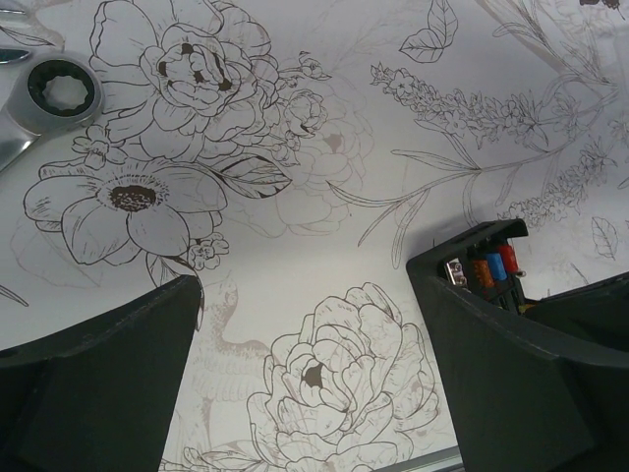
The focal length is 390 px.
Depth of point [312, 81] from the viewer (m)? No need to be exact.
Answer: 0.25
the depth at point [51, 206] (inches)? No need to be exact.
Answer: 8
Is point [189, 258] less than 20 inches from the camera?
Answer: Yes
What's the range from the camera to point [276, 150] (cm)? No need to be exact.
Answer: 24
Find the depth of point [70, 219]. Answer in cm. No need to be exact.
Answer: 20
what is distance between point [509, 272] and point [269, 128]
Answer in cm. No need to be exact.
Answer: 20
